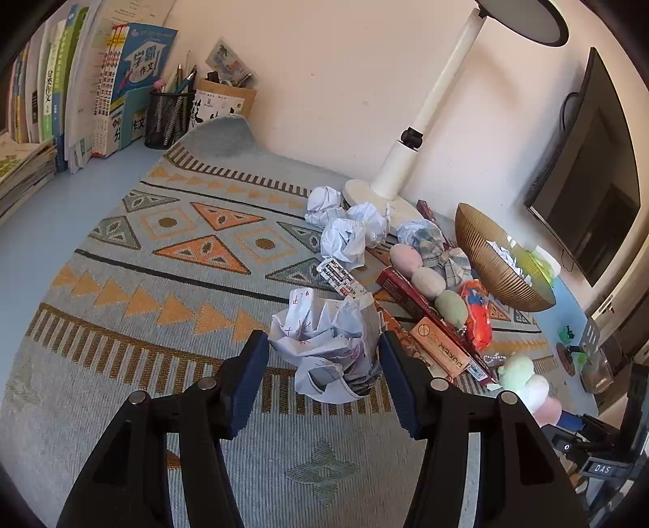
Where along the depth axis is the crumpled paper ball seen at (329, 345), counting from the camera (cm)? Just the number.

11.3

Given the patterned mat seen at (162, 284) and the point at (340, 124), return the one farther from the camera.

point at (340, 124)

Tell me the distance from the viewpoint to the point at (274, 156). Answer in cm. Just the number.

40.0

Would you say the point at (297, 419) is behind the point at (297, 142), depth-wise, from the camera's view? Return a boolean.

False

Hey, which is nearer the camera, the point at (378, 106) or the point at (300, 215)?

point at (300, 215)

